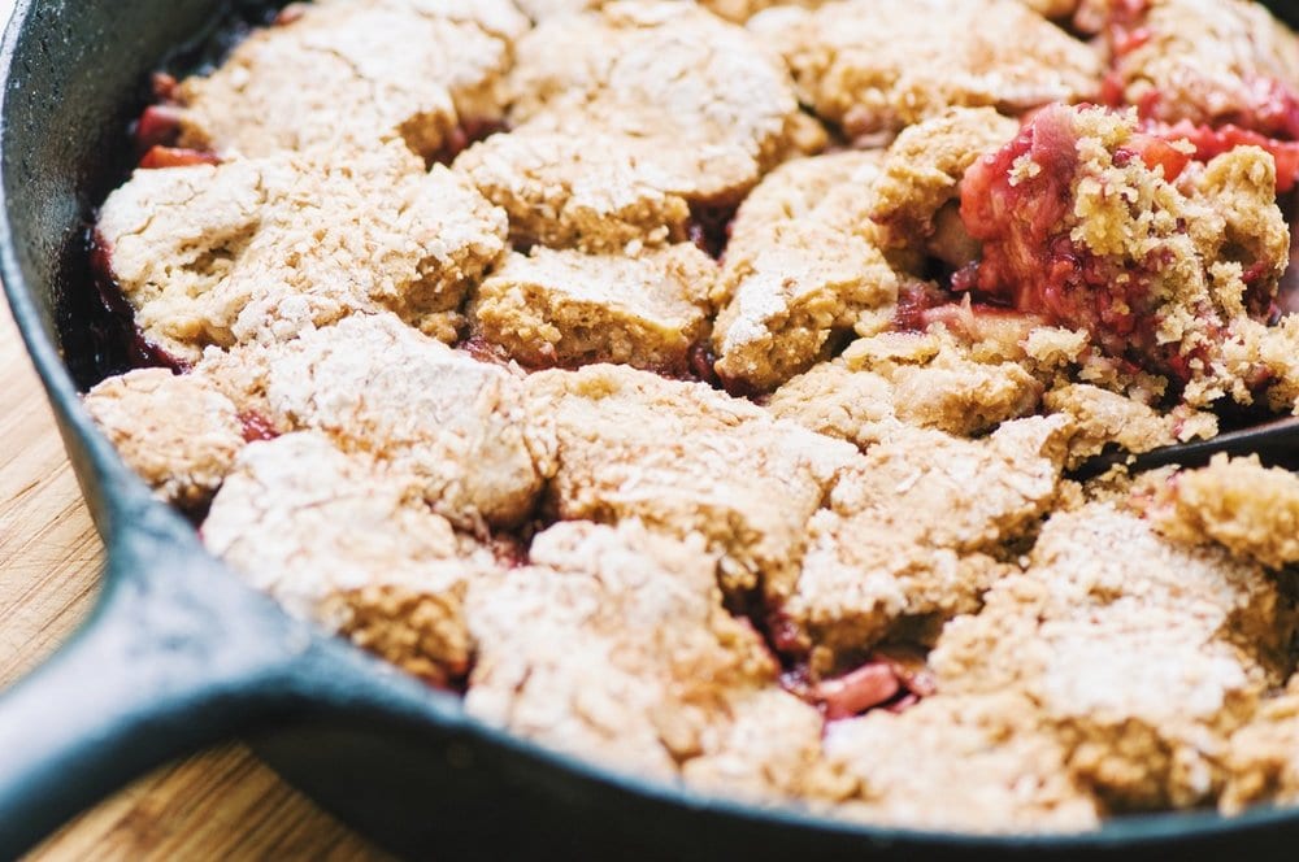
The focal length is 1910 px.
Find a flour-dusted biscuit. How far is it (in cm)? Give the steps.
Position in the image: (296, 247)
Edge pixels: (109, 258), (503, 235)
Span in pixels = sqrt((503 - 109)^2 + (258 - 235)^2) = 395 px
True span: about 7.0 cm
Distance = focal length * true span / span in pixels = 1910 * 7.0 / 395 = 33.8 cm
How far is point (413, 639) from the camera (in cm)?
28.0
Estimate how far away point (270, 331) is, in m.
0.323
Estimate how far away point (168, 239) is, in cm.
34.0
